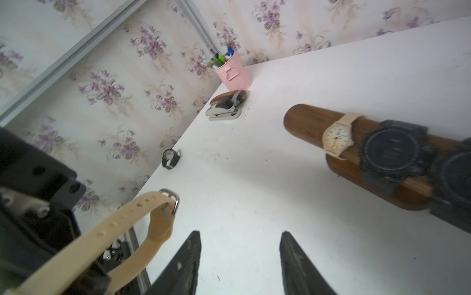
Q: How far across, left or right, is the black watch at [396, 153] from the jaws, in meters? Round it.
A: About 0.15 m to the right, I think.
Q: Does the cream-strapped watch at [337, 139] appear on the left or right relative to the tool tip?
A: I'm going with right.
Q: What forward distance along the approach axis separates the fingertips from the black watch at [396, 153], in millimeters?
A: The black watch at [396, 153]: 76 mm.
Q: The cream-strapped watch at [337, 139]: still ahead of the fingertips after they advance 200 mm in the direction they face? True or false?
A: false
